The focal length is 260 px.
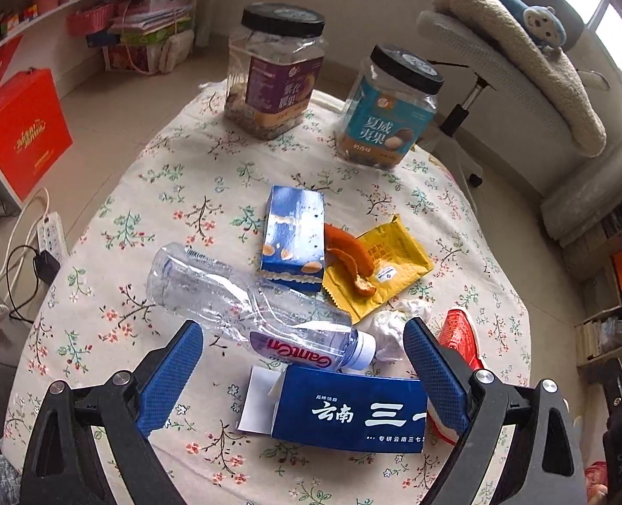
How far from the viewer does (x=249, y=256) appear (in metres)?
0.239

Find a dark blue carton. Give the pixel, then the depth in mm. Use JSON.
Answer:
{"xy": [351, 415], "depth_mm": 149}

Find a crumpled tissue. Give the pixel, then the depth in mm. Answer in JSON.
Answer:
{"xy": [394, 328], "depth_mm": 213}

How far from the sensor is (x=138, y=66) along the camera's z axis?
27.50 inches

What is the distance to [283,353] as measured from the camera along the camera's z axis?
0.547 feet

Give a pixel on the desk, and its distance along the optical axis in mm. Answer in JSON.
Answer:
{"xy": [146, 208], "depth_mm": 226}

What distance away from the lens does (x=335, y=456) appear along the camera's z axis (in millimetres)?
175

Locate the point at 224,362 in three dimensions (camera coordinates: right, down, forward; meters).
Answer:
(-0.068, 0.088, 0.190)

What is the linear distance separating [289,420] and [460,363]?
12.2 cm

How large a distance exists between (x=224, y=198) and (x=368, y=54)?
105.9 cm

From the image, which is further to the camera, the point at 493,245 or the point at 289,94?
the point at 493,245

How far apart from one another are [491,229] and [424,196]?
74.2 cm

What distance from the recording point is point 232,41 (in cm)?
21.5

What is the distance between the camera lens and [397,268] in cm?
26.8

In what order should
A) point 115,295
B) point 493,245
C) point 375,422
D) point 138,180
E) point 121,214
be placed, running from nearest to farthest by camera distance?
1. point 375,422
2. point 115,295
3. point 121,214
4. point 138,180
5. point 493,245

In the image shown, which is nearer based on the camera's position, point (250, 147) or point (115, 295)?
point (115, 295)

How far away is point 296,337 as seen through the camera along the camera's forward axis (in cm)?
17.0

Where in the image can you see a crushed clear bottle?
(240,302)

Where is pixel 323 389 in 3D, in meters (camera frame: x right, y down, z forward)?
(0.009, 0.092, 0.160)

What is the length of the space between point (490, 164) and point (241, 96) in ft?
4.443

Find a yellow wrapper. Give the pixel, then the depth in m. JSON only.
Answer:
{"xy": [379, 266], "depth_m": 0.268}

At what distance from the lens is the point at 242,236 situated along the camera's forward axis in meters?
0.247

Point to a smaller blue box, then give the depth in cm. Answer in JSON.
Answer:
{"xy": [294, 236], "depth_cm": 24.0}
